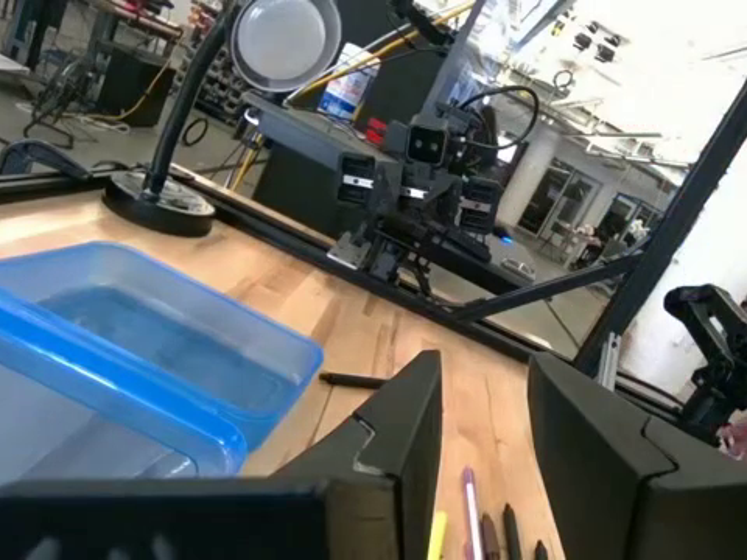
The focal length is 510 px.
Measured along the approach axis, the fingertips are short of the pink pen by 18 centimetres.
